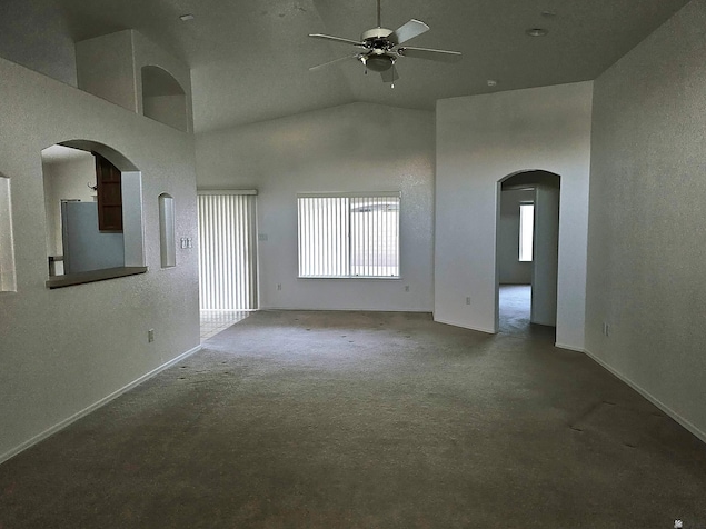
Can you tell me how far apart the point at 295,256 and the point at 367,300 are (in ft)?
4.85

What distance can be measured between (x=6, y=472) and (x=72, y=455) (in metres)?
0.34

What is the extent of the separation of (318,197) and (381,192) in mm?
1093

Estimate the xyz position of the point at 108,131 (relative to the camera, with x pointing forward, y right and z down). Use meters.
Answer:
(3.83, -2.03, -1.10)

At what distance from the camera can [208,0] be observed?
3797 mm

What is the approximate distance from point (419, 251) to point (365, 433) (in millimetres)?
4817

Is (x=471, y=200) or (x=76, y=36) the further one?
(x=471, y=200)

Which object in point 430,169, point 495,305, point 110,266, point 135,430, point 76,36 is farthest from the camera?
point 430,169

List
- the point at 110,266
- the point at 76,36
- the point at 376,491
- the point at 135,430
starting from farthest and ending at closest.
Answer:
the point at 110,266, the point at 76,36, the point at 135,430, the point at 376,491

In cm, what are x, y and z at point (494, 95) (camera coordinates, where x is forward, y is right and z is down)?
(599, 184, -221)

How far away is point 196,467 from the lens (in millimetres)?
2788

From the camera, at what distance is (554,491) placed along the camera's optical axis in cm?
249

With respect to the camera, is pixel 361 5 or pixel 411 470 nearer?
pixel 411 470

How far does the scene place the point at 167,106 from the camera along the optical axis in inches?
206

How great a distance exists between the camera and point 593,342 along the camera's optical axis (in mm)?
5024

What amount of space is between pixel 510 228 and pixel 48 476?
35.2 ft

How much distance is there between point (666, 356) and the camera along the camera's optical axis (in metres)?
3.53

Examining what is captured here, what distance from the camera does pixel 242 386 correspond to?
4.22 metres

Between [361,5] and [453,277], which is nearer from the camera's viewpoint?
[361,5]

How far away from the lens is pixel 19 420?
9.71ft

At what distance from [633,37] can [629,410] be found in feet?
10.1

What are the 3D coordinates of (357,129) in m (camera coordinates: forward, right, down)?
(7.76, 0.08, -2.27)

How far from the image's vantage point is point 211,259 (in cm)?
818
